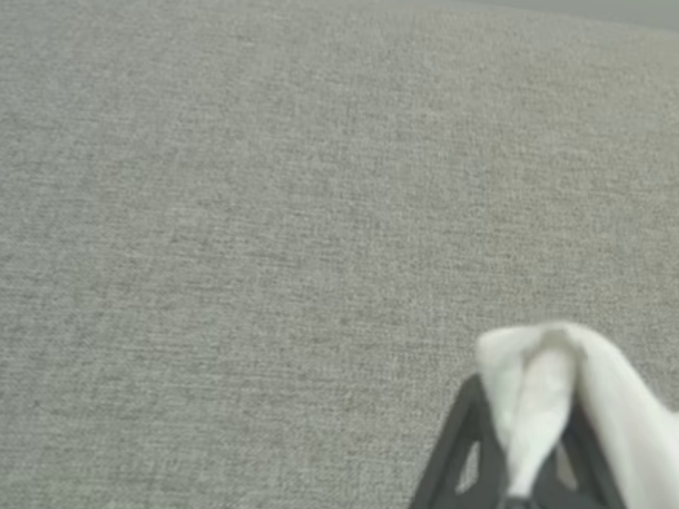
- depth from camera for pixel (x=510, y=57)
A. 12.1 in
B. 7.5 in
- A
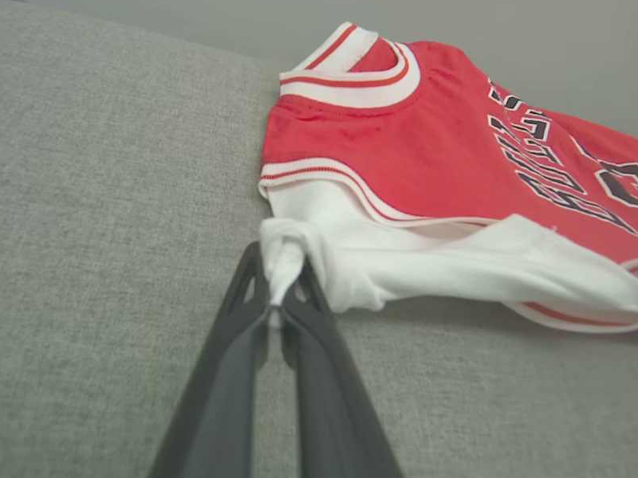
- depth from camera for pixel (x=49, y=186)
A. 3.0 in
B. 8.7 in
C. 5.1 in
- C
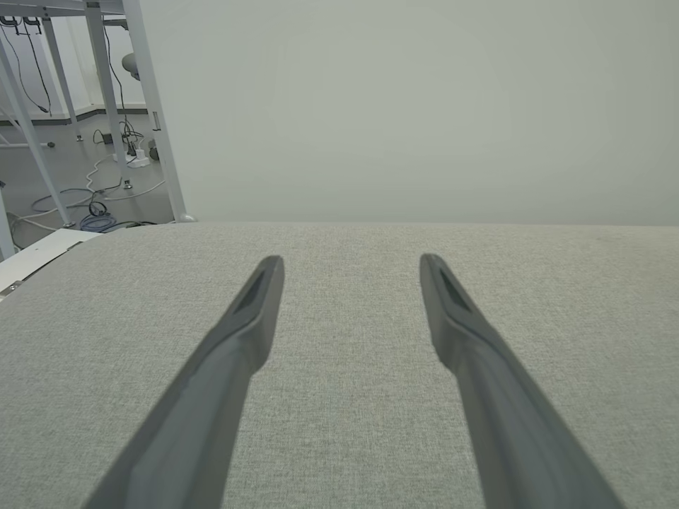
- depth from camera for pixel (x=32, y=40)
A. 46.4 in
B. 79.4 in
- B
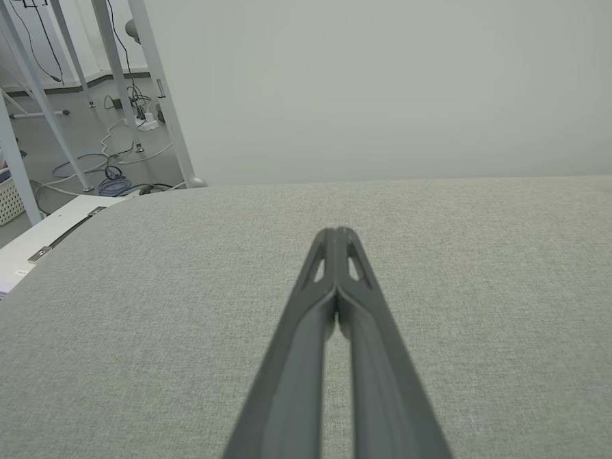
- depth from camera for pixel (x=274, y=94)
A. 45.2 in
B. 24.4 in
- B
